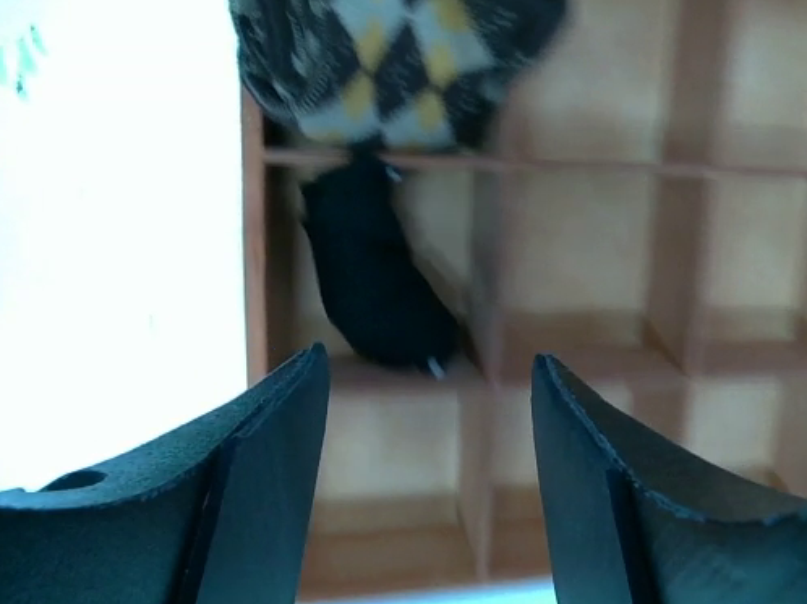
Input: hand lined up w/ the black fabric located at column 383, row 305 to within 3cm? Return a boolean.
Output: False
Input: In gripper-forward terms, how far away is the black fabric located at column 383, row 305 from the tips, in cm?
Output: About 6.1cm.
